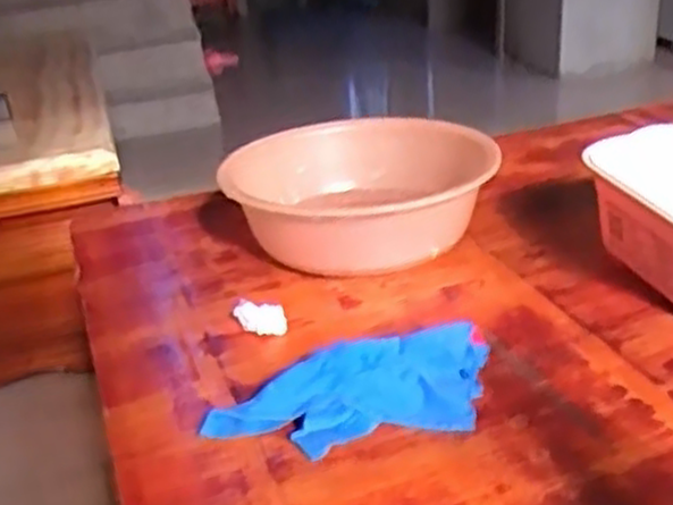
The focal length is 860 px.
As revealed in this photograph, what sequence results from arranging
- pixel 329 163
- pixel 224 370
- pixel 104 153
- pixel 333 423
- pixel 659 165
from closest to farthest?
pixel 333 423 → pixel 224 370 → pixel 659 165 → pixel 329 163 → pixel 104 153

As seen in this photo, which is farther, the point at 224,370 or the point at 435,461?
the point at 224,370

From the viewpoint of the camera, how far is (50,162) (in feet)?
5.566

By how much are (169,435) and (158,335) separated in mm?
183

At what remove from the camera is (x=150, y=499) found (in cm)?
68.9

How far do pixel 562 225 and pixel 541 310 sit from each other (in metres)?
0.329

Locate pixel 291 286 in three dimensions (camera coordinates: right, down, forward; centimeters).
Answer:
(-5.2, 4.1, 99.7)

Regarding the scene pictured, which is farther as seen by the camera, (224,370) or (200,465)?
(224,370)

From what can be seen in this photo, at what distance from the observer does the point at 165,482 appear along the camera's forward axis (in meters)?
0.703

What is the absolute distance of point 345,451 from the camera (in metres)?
0.711

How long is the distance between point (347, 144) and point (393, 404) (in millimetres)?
498

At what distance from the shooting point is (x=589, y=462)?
663mm

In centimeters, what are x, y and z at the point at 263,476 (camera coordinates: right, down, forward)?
(-5.9, 18.3, 68.9)

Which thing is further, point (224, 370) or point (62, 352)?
point (62, 352)

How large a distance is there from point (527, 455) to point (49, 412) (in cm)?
145.8

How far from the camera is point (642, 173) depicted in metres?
0.992

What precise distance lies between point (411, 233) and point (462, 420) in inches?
11.57

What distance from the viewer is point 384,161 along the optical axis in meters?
1.176

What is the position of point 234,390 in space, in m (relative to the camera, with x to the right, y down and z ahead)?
(-0.096, 0.131, 0.803)

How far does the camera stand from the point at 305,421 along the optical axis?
72.9cm

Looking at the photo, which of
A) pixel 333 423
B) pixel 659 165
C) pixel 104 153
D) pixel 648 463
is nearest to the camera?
pixel 648 463

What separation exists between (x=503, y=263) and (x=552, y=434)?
0.355 metres

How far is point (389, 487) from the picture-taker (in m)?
0.662
